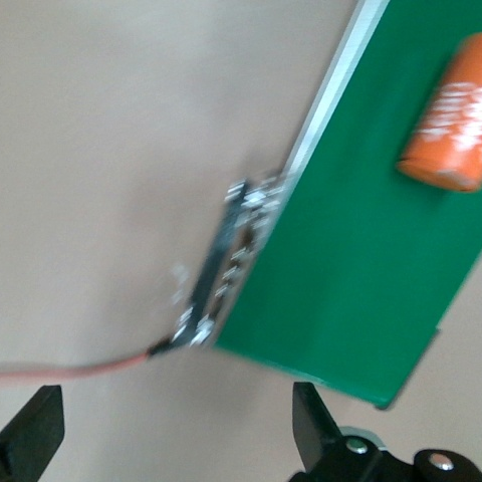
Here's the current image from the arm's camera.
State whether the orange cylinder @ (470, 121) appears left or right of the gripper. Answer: Right.
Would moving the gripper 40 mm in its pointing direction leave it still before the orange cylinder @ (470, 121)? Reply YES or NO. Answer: YES.
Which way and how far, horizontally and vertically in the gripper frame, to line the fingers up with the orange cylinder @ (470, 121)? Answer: Right 162 mm and up 128 mm.
